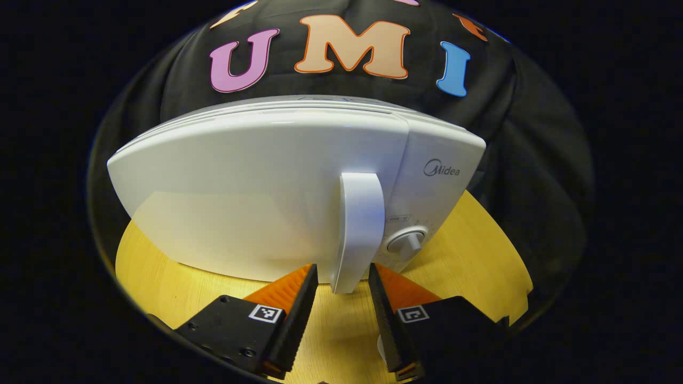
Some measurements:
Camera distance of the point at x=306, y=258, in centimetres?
15.0 centimetres
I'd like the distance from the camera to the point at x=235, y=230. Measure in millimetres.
118 millimetres
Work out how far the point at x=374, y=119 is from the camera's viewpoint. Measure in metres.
0.074 metres
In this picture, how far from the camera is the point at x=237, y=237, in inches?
4.9 inches
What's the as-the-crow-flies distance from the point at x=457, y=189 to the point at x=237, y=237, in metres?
0.187 metres
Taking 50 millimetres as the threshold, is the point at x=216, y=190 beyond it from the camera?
Yes
